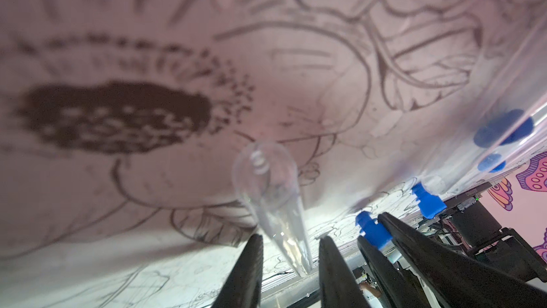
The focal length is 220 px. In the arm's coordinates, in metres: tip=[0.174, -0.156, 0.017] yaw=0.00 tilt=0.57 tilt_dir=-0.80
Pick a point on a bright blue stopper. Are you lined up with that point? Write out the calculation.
Bright blue stopper: pixel (377, 235)
Where the gripper would land: (284, 225)
Error right in the image ≈ 0.051 m
Error up in the image ≈ -0.037 m
Image right, in the arm's axes = (cos(yaw), sin(yaw)) = (cos(0.00), sin(0.00)) = (1.000, 0.000)
Image up, in the arm's axes = (-sin(yaw), cos(yaw)) = (0.000, 1.000)
Move = error right × image right + error up × image up = 0.051 × (1.000, 0.000) + (-0.037) × (0.000, 1.000) = (0.051, -0.037) m
Goal = tip + move = (0.174, -0.156) + (0.051, -0.037) = (0.225, -0.193) m
Distance to move = √(0.051² + (-0.037)²) = 0.063 m
Lined up (within 0.02 m)? 0.063 ≥ 0.02, so no
